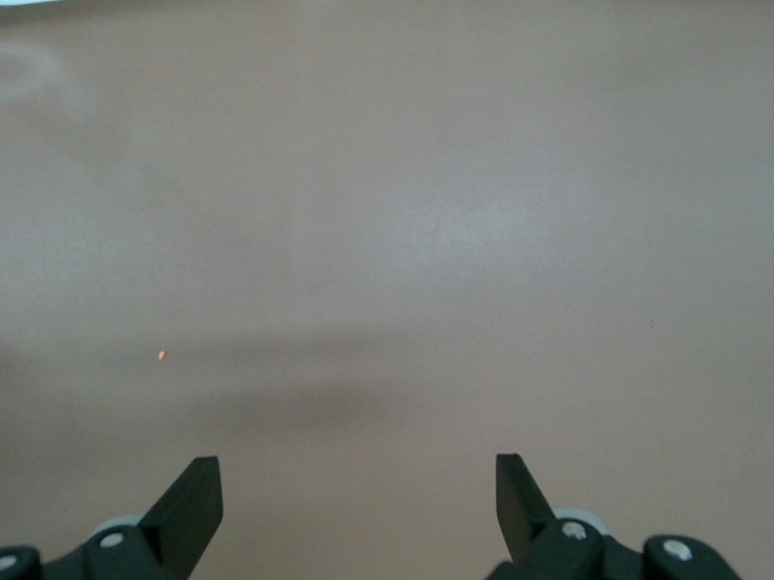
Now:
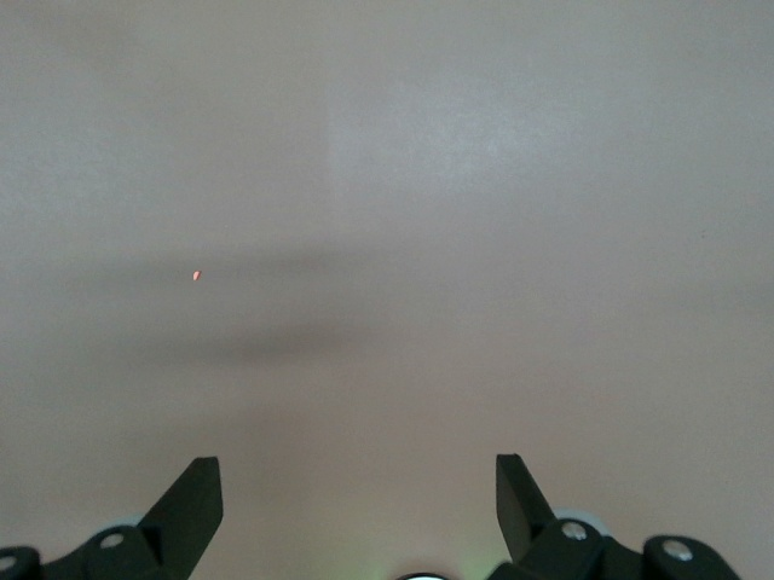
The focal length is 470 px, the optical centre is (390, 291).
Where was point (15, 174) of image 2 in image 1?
[5, 258]
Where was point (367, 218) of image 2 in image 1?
[325, 304]
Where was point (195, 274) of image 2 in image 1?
[161, 354]
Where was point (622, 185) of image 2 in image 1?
[568, 277]
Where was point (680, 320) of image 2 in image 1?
[637, 410]
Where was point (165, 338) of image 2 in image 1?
[126, 417]
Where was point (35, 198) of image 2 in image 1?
[21, 280]
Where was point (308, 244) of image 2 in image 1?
[270, 328]
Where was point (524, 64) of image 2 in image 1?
[470, 168]
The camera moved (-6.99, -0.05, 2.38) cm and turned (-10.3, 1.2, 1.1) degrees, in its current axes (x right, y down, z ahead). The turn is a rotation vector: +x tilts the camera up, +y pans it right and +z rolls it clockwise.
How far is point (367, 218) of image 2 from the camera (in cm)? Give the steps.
Same point in image 1: (325, 304)
Lens distortion: small
Corrected for the turn = (325, 304) rotated by (10.3, -1.2, -1.1) degrees = (314, 220)
Shift in x = 314 - 367 = -53 px
Pixels from centre = 314 - 390 = -76 px
Depth = (focal length * move right - pixels from centre * move ahead) / shift = (470 * (-6.99) - (-76) * 2.38) / (-53) = (-3285.3 - (-180.88)) / (-53) = -3104.42 / (-53) = 58.6 cm
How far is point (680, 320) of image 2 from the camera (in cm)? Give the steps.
Same point in image 1: (637, 410)
Lens distortion: small
Corrected for the turn = (637, 410) rotated by (10.3, -1.2, -1.1) degrees = (619, 318)
Shift in x = 619 - 680 = -61 px
Pixels from centre = 619 - 390 = 229 px
Depth = (focal length * move right - pixels from centre * move ahead) / shift = (470 * (-6.99) - 229 * 2.38) / (-61) = (-3285.3 - 545.02) / (-61) = -3830.32 / (-61) = 62.8 cm
